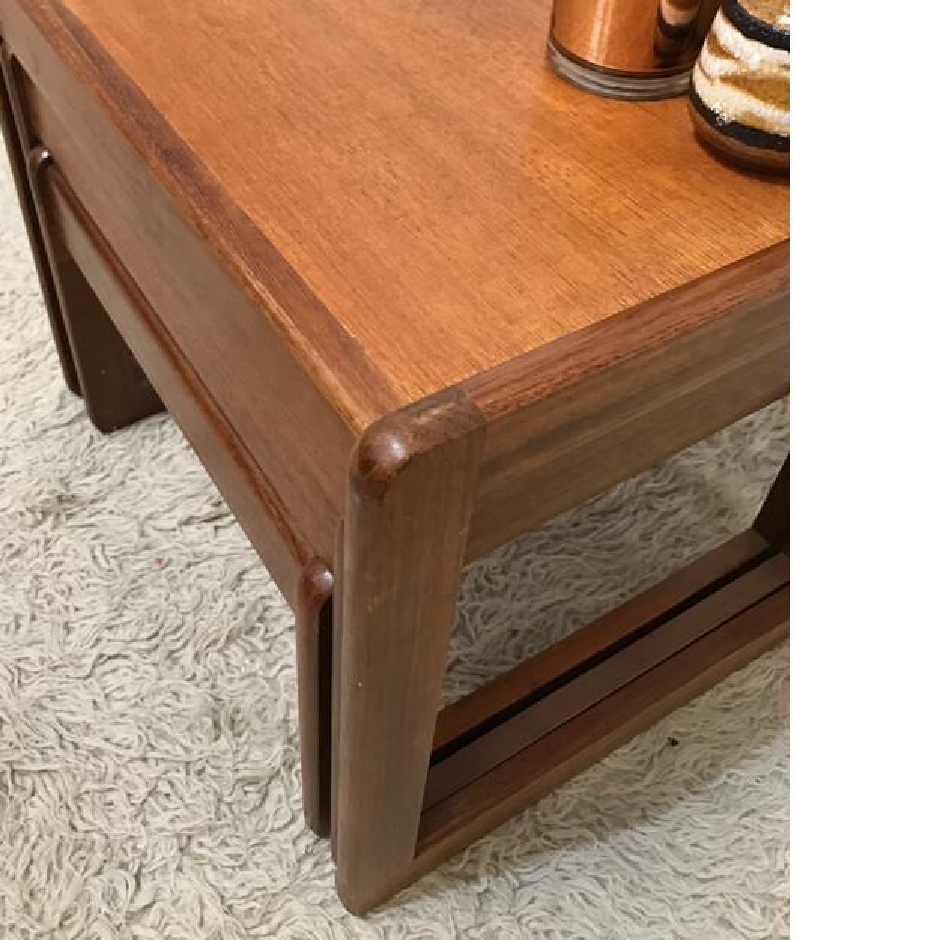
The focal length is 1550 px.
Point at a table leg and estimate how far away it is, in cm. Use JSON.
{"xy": [394, 629], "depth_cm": 79.0}
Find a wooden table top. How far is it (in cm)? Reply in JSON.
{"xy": [396, 103], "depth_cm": 91.5}
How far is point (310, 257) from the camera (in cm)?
81.3
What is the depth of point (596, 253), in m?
0.814
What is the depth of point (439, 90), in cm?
92.5
